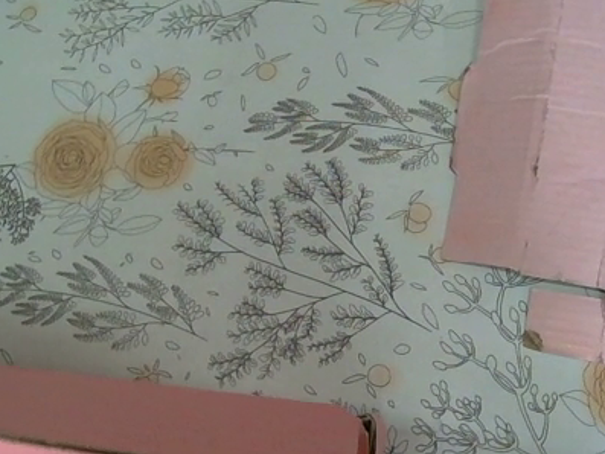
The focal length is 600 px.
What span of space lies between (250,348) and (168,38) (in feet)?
0.52

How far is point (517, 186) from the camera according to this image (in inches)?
9.25

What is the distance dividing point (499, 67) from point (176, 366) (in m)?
0.18

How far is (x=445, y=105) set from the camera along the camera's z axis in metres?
0.26

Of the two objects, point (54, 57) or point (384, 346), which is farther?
point (54, 57)

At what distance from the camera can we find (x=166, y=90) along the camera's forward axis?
29.1 centimetres

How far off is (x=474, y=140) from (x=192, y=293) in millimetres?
135

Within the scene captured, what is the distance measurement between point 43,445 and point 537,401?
0.18 meters

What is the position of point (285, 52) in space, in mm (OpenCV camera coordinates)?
(-7, -81, 286)

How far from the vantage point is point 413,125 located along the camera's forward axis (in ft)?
0.86

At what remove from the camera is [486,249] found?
0.23 m

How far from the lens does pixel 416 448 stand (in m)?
0.22

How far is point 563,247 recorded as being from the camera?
226mm

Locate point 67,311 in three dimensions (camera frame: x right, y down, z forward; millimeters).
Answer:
(-102, 37, 262)

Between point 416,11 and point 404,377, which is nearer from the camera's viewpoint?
point 404,377

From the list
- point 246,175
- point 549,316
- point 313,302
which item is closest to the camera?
point 549,316

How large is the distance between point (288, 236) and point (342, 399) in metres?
0.07

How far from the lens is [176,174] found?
0.28 m

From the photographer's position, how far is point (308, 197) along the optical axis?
0.853ft

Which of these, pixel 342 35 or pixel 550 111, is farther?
pixel 342 35

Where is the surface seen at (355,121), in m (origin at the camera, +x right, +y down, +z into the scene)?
(0.024, -0.047, 0.268)

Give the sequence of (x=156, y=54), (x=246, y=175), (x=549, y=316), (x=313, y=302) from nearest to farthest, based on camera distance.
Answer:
(x=549, y=316), (x=313, y=302), (x=246, y=175), (x=156, y=54)

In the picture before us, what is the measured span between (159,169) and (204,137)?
0.083ft
